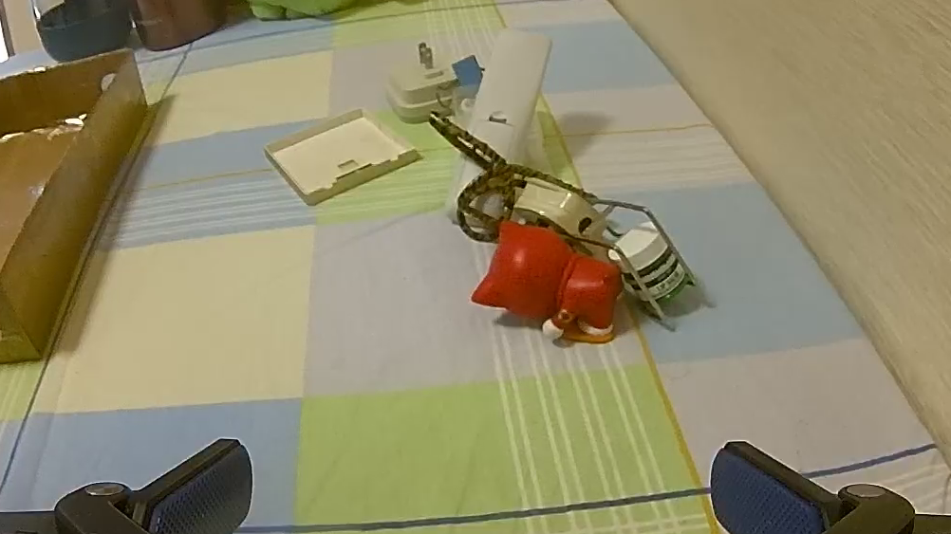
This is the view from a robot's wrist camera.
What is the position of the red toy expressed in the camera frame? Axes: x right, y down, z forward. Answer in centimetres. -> (2.9, 0.1, 34.0)
